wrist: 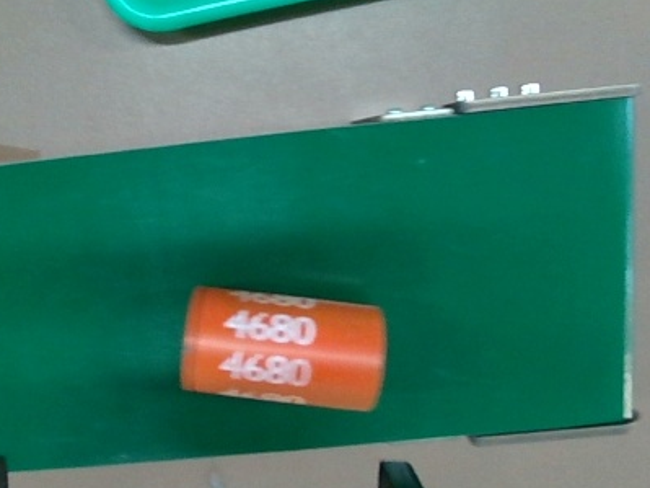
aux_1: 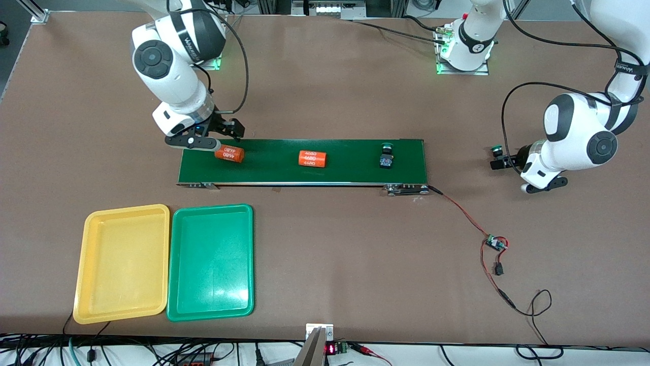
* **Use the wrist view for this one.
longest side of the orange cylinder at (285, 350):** 3.1 inches.
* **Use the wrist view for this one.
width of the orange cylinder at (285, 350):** 1.6 inches.
